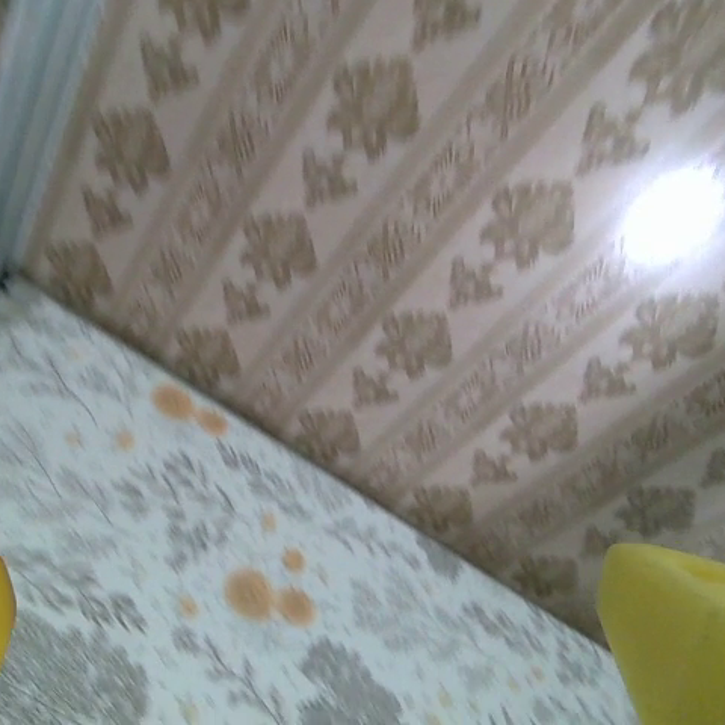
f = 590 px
Prompt: I'm aiming for the bright lamp glare: left or right from here?
Response: right

Prompt: Forward gap along the tool axis between gripper tips and the bright lamp glare?
Response: 0.340 meters

